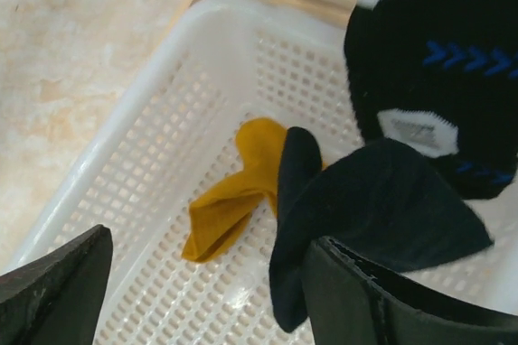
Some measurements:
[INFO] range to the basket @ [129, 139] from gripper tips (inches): 6.4
